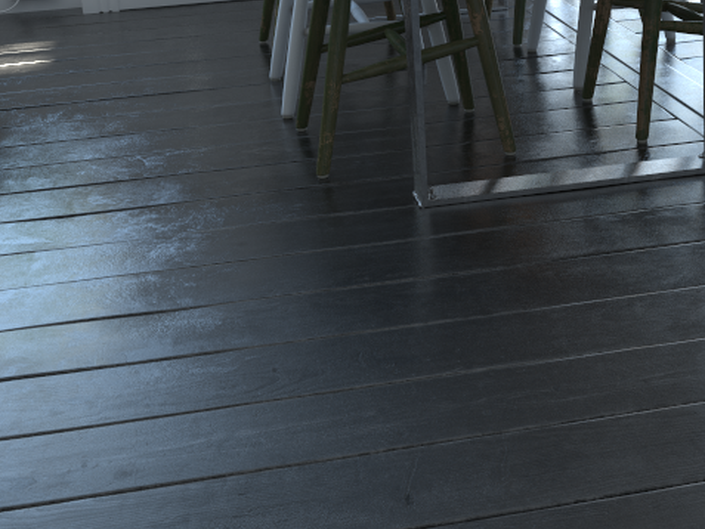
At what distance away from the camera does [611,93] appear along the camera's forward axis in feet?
10.2

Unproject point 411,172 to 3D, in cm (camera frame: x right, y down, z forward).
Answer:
(12, -19, 267)

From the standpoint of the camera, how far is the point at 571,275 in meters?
2.12

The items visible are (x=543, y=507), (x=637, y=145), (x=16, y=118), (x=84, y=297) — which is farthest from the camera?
(x=16, y=118)

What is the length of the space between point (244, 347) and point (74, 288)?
1.33 ft

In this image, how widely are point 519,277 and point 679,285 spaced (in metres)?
0.26

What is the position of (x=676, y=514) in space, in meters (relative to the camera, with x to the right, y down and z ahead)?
(0.36, 0.28, 1.49)

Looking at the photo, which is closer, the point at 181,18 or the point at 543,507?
the point at 543,507

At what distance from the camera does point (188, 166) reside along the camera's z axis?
2.81 metres

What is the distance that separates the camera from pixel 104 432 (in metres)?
1.78

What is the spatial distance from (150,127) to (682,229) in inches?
54.2

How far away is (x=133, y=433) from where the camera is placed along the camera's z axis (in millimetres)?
1767

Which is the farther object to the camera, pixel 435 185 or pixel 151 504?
pixel 435 185

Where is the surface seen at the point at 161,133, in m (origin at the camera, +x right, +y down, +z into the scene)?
(-0.44, -0.31, 3.06)

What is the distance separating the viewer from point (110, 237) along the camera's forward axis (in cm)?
247

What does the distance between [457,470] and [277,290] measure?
64cm

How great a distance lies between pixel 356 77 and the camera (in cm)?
263

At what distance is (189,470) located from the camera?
167 cm

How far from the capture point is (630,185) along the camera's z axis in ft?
8.19

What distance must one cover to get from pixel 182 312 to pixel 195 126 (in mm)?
1068

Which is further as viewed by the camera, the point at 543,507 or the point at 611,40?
the point at 611,40

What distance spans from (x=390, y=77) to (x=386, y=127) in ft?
1.51

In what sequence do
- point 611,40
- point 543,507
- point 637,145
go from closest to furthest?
point 543,507, point 637,145, point 611,40
